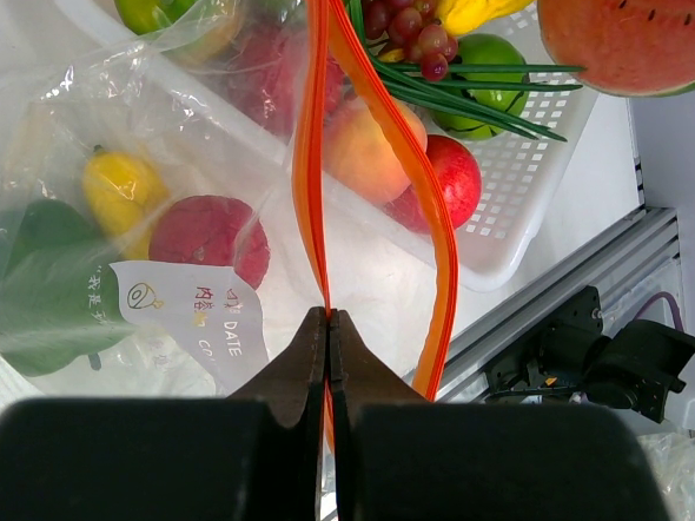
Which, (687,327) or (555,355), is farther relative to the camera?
(687,327)

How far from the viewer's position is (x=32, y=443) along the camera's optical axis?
3.0 cm

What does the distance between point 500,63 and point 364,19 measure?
0.109 meters

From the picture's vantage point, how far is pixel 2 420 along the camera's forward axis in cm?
3.2

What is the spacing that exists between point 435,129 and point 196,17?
0.215 m

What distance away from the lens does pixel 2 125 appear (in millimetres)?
264

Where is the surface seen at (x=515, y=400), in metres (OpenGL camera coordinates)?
(0.192, -0.160, -0.527)

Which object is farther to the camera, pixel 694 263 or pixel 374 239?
pixel 694 263

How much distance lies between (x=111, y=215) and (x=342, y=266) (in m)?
0.190

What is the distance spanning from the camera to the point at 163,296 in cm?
21.6

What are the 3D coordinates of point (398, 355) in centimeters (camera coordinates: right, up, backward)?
(4.9, -9.2, -44.7)

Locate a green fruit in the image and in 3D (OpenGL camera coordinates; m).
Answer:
(32, 282), at (-0.176, -0.012, -0.250)

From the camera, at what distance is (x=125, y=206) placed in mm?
276

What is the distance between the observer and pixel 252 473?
3.1 centimetres

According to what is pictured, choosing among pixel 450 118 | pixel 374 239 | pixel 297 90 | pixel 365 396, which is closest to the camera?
pixel 365 396

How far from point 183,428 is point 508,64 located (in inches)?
13.83

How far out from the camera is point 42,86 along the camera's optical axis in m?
0.272

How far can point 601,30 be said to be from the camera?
301mm
